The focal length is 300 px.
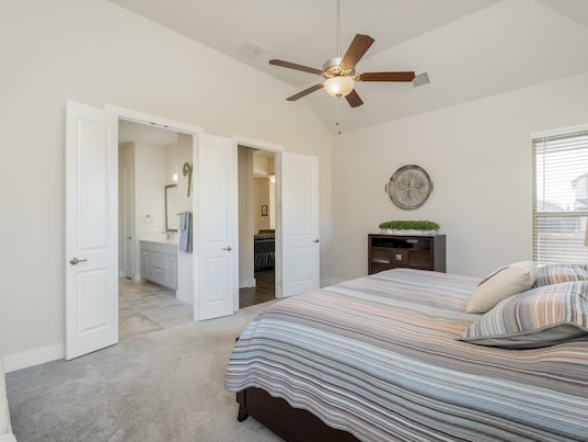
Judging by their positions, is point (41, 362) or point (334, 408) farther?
point (41, 362)

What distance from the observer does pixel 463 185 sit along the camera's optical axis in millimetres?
4107

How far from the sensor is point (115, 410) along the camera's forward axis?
6.76 ft

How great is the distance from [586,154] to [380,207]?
2683 mm

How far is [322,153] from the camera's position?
570 centimetres

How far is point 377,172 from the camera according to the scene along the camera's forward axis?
514 cm

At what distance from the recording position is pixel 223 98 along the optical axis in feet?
13.9

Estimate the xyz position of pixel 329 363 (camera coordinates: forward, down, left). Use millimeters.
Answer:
(1393, 676, -170)

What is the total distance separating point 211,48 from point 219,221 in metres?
2.27

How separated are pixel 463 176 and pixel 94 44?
4.67m

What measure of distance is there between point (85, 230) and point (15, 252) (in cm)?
52

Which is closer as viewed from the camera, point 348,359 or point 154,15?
point 348,359

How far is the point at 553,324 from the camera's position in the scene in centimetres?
103

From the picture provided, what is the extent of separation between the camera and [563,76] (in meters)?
3.25

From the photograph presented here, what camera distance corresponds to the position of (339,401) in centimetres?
130

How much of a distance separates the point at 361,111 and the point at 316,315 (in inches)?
166

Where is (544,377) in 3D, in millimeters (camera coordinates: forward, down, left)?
(915, 513, -823)

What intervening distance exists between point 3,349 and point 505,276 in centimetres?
390

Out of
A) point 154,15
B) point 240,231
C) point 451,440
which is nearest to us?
point 451,440

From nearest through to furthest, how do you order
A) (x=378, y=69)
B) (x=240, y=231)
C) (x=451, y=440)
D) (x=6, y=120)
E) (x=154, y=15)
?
(x=451, y=440), (x=6, y=120), (x=154, y=15), (x=378, y=69), (x=240, y=231)

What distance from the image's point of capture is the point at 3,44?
2.71 m

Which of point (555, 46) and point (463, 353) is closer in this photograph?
point (463, 353)

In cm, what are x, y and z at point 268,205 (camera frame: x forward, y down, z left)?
(999, -51, 80)
